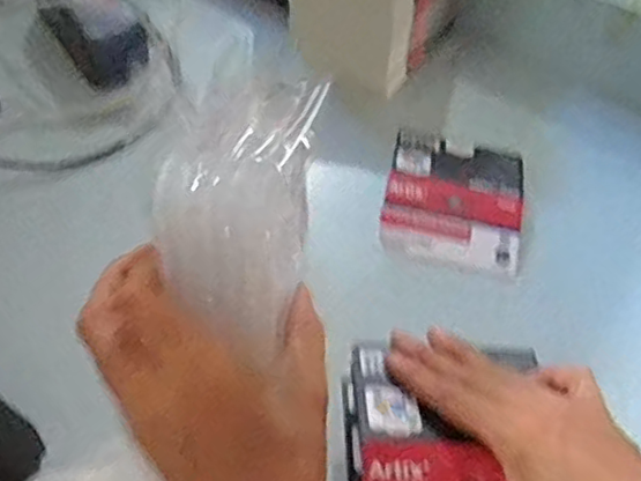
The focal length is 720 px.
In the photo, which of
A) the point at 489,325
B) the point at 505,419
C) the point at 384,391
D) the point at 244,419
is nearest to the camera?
the point at 244,419

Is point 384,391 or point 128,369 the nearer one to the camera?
point 128,369

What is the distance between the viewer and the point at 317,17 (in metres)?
0.605

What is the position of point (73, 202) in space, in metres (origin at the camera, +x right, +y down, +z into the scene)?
(-0.173, -0.026, 0.503)

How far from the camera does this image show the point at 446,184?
0.546 meters

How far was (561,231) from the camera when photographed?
0.546m

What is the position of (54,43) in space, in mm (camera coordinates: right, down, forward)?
(-225, -167, 608)

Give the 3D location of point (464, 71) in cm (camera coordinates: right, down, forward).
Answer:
(12.7, -14.9, 64.1)

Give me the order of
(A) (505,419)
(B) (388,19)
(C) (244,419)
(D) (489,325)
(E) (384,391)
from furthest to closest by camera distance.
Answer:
(B) (388,19) > (D) (489,325) > (E) (384,391) > (A) (505,419) > (C) (244,419)

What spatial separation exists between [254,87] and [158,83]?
8.0 centimetres

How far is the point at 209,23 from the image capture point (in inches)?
25.69

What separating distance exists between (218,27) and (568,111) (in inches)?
12.35

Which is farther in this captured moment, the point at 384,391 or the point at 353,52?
the point at 353,52

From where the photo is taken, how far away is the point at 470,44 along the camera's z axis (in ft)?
2.092

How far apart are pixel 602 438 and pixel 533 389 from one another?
0.131ft

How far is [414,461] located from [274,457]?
0.097 metres

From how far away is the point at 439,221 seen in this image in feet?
1.716

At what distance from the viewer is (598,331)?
0.500 m

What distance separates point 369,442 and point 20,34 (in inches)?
18.88

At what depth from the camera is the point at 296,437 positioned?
0.896 feet

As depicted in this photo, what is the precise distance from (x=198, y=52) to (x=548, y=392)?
42.5 cm

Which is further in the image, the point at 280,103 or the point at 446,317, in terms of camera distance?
the point at 280,103

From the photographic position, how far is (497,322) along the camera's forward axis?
1.619ft
